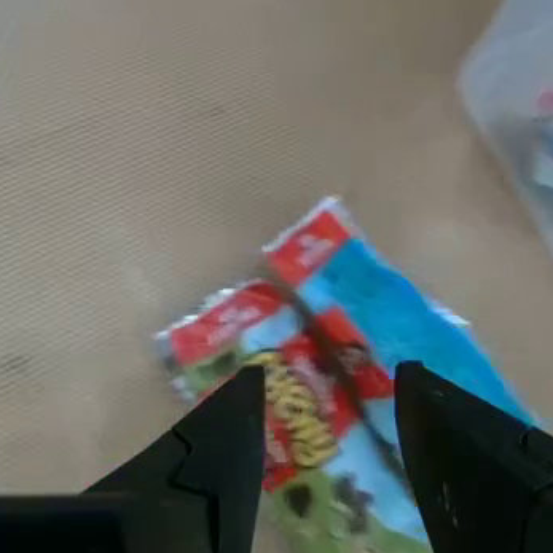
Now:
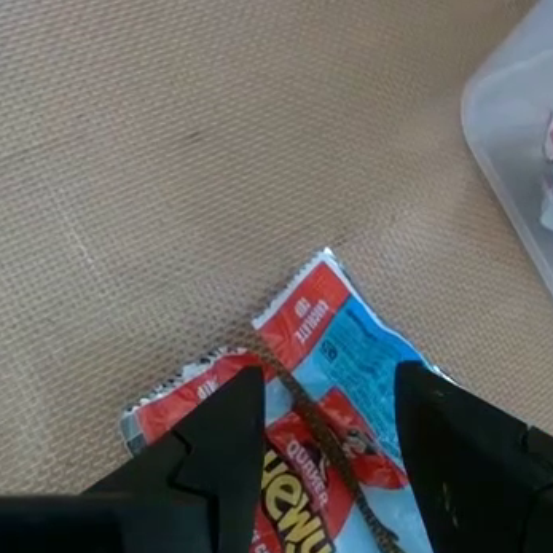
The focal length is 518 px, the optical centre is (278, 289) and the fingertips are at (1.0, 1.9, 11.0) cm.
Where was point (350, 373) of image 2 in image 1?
[351, 296]
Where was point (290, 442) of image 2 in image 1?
[299, 357]
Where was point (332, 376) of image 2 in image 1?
[333, 296]
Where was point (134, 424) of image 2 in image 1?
[167, 345]
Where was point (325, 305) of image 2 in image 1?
[329, 241]
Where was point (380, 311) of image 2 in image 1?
[381, 251]
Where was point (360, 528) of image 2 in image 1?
[363, 438]
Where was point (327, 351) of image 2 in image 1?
[329, 276]
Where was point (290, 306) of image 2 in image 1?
[297, 239]
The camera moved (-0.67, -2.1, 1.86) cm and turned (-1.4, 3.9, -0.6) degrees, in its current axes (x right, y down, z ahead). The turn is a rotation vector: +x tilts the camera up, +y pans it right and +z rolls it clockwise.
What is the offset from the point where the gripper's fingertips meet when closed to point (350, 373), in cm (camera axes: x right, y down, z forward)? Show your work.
In image 1: (351, 296)
Lens distortion: small
Without the rotation = (351, 296) rotated by (1.4, -3.9, 0.6) degrees = (315, 284)
Shift in y = 284 - 373 = -89 px
Pixels from centre = 284 - 289 = -5 px
Depth = (focal length * move down - pixels from centre * move ahead) / shift = (518 * (-2.1) - (-5) * 1.86) / (-89) = (-1087.8 - (-9.3)) / (-89) = -1078.5 / (-89) = 12.1 cm
Right of the camera = (x - centre x) * depth / focal length = (350 - 278) * 12.1 / 518 = 1.7 cm
Down from the camera = (y - centre y) * depth / focal length = (373 - 289) * 12.1 / 518 = 2.0 cm
From the fingertips = (right, down, depth) - fingertips = (1.7, 2.0, 12.1) - (1.0, 1.9, 11.0) = (0.7, 0.1, 1.1) cm
Would closing now pinch that exact spot? maybe
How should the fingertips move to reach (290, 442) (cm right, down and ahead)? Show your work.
In image 1: (299, 357)
Lens distortion: small
Without the rotation = (299, 357) rotated by (1.4, -3.9, 0.6) degrees = (263, 344)
Shift in y = 344 - 442 = -98 px
Pixels from centre = 344 - 289 = 55 px
Depth = (focal length * move down - pixels from centre * move ahead) / shift = (518 * (-2.1) - 55 * 1.86) / (-98) = (-1087.8 - 102.3) / (-98) = -1190.1 / (-98) = 12.1 cm
Right of the camera = (x - centre x) * depth / focal length = (290 - 278) * 12.1 / 518 = 0.3 cm
Down from the camera = (y - centre y) * depth / focal length = (442 - 289) * 12.1 / 518 = 3.6 cm
From the fingertips = (right, down, depth) - fingertips = (0.3, 3.6, 12.1) - (1.0, 1.9, 11.0) = (-0.7, 1.7, 1.1) cm
Would closing now pinch that exact spot? no
